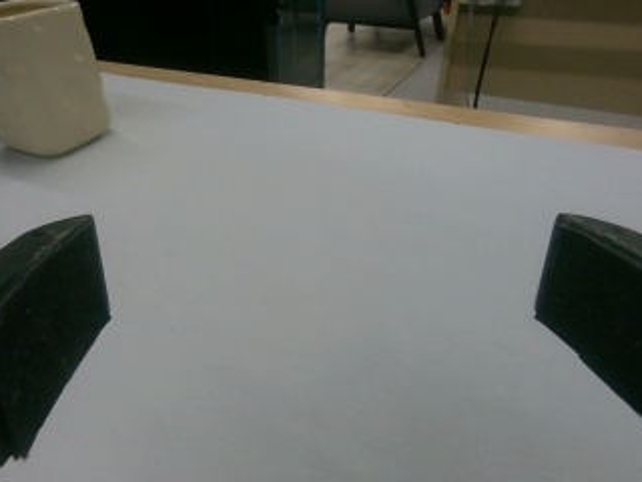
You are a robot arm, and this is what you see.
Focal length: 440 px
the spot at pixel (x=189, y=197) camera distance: 30.6 cm
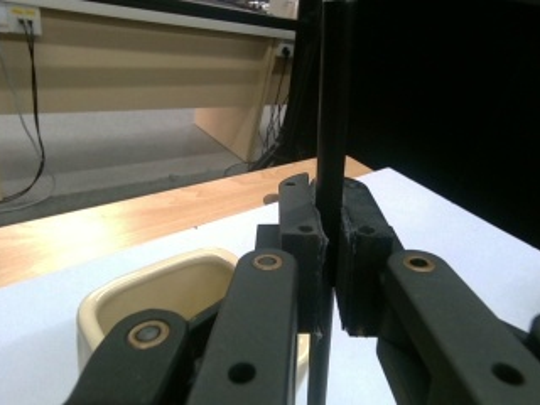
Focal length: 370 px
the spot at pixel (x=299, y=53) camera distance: 147.7 cm
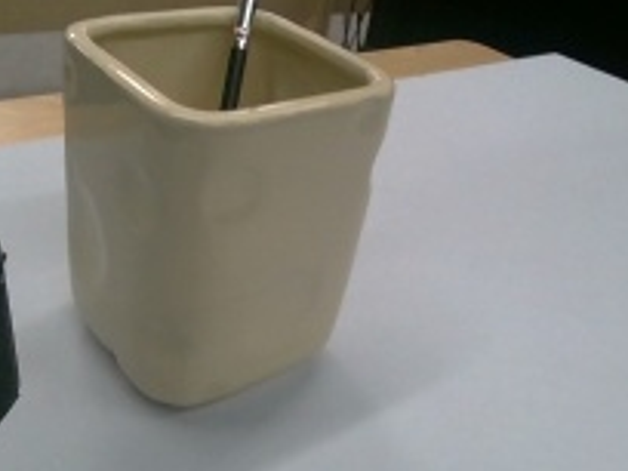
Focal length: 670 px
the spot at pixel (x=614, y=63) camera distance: 123.4 cm
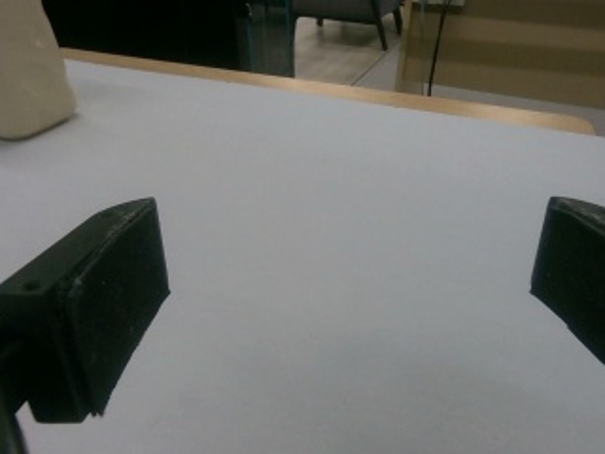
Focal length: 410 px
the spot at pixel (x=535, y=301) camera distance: 20.7 cm
